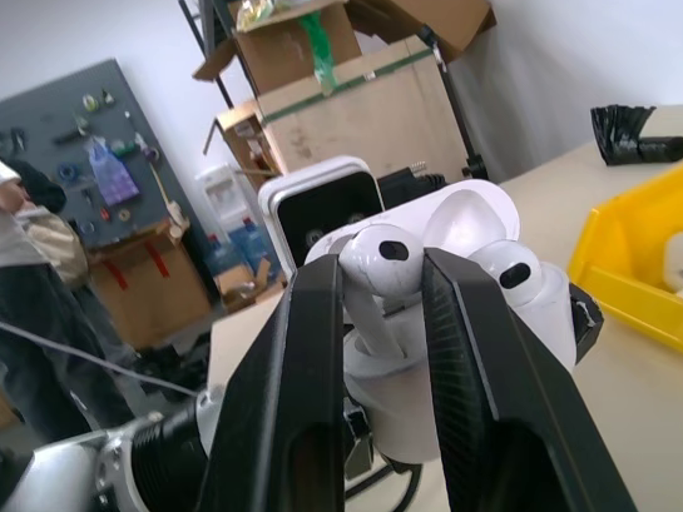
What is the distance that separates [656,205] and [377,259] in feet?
1.243

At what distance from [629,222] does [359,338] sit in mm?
352

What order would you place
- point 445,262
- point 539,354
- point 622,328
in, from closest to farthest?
point 539,354
point 445,262
point 622,328

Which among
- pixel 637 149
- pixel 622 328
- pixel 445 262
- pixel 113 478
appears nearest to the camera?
pixel 445 262

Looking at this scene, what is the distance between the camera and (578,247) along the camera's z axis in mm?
382

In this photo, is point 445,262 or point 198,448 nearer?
point 445,262

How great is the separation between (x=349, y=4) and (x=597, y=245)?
1013 millimetres

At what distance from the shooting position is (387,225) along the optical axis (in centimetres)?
10.1

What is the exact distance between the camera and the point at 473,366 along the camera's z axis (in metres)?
0.065

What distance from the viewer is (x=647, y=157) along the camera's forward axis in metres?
0.639

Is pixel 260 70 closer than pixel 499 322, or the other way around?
pixel 499 322

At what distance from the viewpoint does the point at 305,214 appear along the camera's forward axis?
206 mm

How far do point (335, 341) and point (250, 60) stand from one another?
3.627 feet

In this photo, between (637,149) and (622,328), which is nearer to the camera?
(622,328)

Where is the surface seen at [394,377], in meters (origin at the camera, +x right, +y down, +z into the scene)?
(0.011, 0.026, 0.106)

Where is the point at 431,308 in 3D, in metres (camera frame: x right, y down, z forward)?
(0.016, 0.009, 0.087)

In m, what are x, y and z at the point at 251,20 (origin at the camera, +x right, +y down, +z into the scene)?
(-0.192, -0.501, 1.033)

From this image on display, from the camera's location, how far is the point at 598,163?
2.375 feet

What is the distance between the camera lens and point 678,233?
1.197ft

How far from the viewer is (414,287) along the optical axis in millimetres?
96

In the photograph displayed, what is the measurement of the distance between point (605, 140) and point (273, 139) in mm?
688

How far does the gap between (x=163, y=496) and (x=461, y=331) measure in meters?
0.249

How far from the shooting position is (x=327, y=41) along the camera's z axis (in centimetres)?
106.4
